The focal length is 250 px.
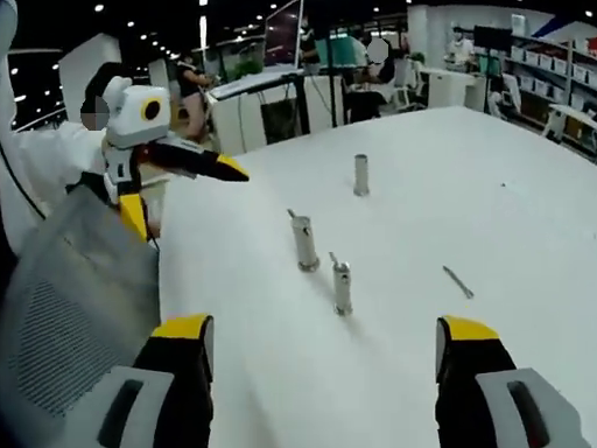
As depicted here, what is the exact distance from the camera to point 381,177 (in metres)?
0.423

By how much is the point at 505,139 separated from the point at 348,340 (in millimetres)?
748

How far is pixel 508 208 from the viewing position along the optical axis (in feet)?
0.971

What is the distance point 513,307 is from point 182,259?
1.382 ft

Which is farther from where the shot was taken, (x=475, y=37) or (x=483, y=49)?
(x=483, y=49)

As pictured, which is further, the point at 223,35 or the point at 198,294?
the point at 223,35

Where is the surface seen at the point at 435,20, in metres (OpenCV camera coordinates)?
(3.030, -4.567, 3.490)

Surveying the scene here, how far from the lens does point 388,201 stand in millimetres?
363

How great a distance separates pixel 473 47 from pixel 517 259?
458.9 centimetres

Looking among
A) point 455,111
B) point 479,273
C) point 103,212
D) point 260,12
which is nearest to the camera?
point 479,273

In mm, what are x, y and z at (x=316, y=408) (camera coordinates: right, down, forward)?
(12, 149, 158)

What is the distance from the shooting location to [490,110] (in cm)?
269.3

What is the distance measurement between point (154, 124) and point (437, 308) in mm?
363

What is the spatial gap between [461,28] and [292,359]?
19.462 feet

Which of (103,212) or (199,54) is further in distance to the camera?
(199,54)

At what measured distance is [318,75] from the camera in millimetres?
2033

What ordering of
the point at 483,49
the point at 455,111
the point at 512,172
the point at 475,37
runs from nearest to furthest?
1. the point at 512,172
2. the point at 455,111
3. the point at 475,37
4. the point at 483,49

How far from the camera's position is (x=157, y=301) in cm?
29.0

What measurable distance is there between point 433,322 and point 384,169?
1.049ft

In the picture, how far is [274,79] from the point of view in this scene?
0.611 m

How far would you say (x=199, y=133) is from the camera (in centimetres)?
334.6

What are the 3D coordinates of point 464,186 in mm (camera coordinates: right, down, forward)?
(294, -64, 365)

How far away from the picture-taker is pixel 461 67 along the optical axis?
298.4 cm
